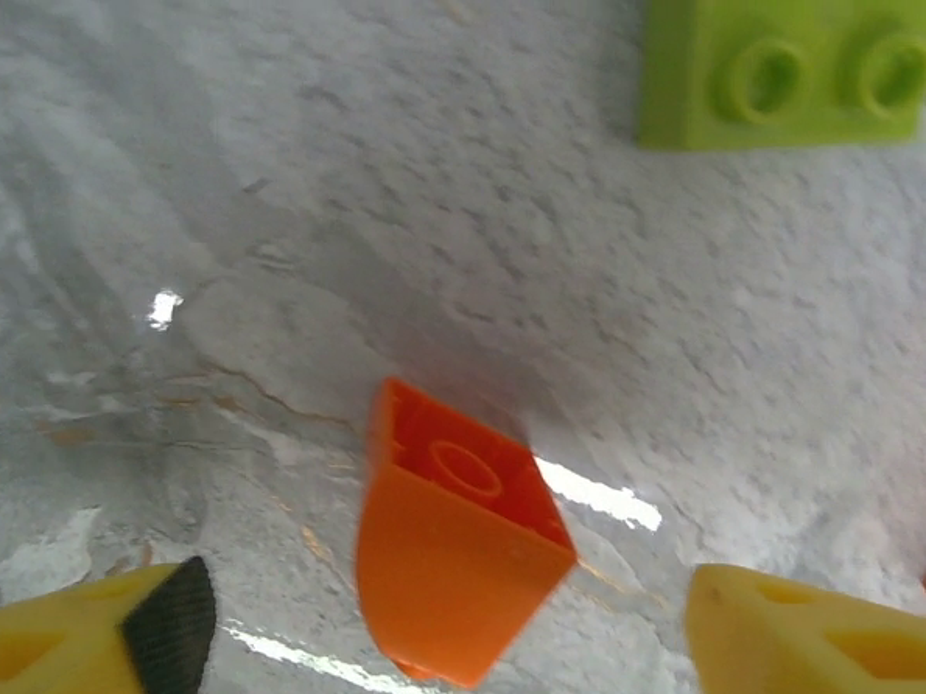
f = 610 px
If the photo is flipped horizontally, on which side of the lime green lego at (747, 70) would the orange lego at (464, 553) appear: right or left?
right
If you widened the canvas to add room next to the lime green lego at (747, 70) on the side away from the orange lego at (464, 553), which edge would you extend, right or left?
right
